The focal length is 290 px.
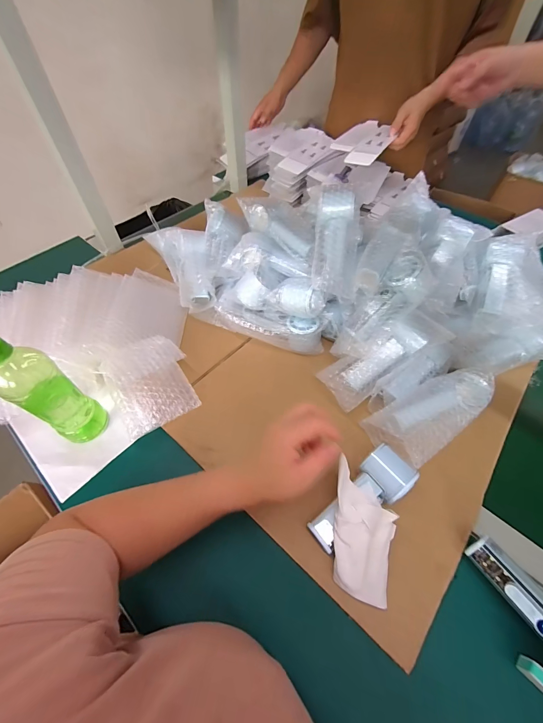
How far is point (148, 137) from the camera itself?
139.6 cm

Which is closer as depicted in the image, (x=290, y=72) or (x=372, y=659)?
(x=372, y=659)

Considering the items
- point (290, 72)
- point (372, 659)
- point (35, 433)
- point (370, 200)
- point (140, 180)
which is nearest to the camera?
point (372, 659)

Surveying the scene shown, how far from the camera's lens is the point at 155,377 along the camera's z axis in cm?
46.9

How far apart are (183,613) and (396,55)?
4.065 ft

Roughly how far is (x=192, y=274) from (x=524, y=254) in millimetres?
593

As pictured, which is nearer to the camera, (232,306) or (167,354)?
(167,354)

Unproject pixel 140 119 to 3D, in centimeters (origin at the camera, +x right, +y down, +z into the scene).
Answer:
(-58.8, -108.5, 131.8)

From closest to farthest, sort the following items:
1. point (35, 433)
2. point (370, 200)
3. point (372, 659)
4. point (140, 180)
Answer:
point (372, 659) < point (35, 433) < point (370, 200) < point (140, 180)

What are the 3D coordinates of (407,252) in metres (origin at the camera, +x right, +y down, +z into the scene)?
(0.205, -0.165, 0.443)

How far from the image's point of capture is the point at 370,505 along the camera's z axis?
0.352 metres

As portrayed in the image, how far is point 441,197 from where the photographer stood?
1.276 m

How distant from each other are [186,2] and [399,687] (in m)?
2.063

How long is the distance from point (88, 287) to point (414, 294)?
1.825ft

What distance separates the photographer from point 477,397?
1.384 feet

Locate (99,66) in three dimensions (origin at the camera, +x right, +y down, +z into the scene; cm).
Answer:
(-62.3, -106.8, 106.4)

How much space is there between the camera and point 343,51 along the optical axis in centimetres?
82.9

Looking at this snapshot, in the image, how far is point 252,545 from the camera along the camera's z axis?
0.367m

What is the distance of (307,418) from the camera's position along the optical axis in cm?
33.0

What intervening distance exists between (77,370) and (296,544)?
0.416 metres

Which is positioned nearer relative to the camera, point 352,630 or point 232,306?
point 352,630

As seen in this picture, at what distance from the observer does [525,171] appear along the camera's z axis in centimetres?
147.3

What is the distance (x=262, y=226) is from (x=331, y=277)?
0.182m
